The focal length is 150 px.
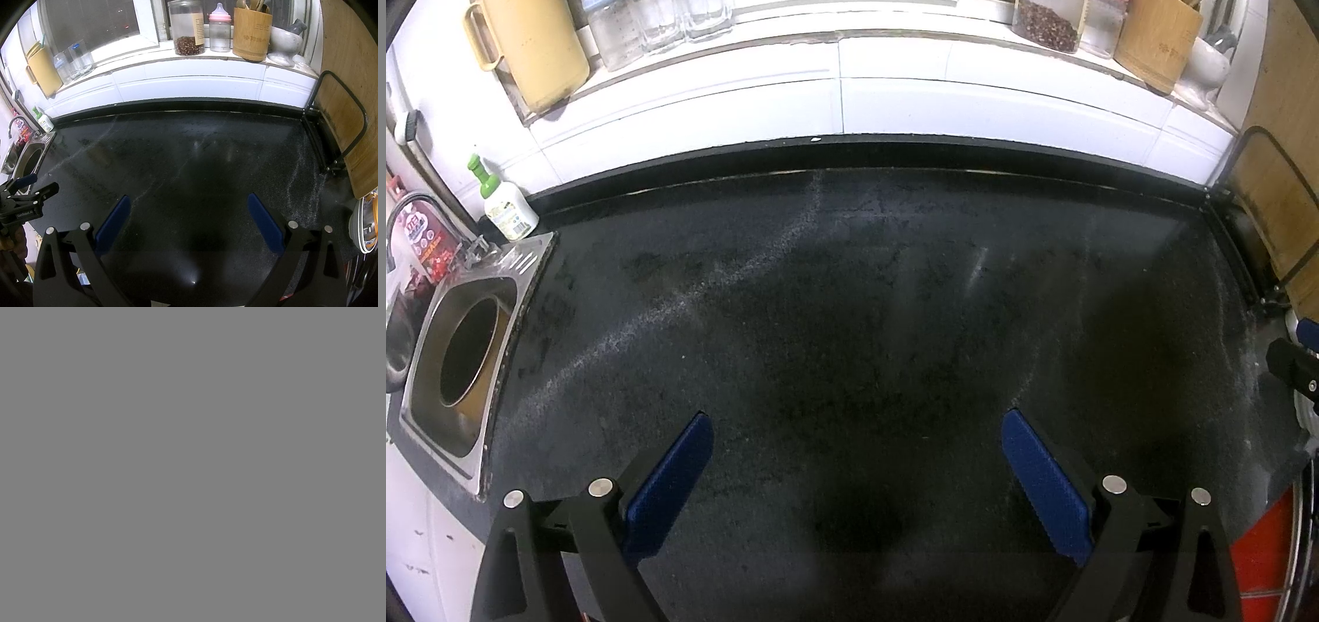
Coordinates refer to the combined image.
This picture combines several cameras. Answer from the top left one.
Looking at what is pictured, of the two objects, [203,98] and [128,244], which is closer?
[128,244]

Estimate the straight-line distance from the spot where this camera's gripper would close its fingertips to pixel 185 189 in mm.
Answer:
177

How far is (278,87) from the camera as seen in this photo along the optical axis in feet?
1.100

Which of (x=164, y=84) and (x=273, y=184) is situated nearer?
(x=273, y=184)

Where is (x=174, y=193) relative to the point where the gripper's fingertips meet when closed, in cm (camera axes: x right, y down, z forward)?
(-3.5, 4.5, 17.1)

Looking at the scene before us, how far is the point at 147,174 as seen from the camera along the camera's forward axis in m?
0.328

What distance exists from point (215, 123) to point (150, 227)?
1.044ft

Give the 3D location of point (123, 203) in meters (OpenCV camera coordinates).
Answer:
(-0.050, 0.036, 0.095)

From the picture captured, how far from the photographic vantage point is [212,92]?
39.3cm

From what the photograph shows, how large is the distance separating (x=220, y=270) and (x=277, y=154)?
0.306 metres

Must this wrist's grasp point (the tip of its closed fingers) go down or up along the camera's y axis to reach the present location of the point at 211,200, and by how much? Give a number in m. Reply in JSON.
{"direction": "down", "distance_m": 0.057}

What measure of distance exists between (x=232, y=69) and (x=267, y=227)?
0.372 meters

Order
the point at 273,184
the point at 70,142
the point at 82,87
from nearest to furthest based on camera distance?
the point at 273,184
the point at 82,87
the point at 70,142

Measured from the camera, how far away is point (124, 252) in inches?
8.98

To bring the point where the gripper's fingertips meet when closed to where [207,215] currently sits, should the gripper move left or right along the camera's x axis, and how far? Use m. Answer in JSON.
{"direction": "right", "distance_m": 0.034}

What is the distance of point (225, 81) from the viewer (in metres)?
0.357

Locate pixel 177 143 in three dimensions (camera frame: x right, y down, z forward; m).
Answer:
(-0.032, -0.028, 0.372)

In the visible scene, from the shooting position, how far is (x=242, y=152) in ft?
1.118

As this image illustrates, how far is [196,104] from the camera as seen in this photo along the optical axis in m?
0.419

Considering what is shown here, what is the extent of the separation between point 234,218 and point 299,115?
0.406 meters

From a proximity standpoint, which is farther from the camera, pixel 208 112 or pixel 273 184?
pixel 208 112

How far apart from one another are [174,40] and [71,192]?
1.690 ft

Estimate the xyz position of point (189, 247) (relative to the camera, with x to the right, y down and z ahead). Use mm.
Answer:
(-2, 177, 234)

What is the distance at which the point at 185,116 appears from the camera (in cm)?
42.8

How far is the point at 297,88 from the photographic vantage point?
1.044 feet

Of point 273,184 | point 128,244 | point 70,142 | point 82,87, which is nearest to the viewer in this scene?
point 128,244

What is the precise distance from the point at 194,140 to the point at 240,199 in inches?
7.33
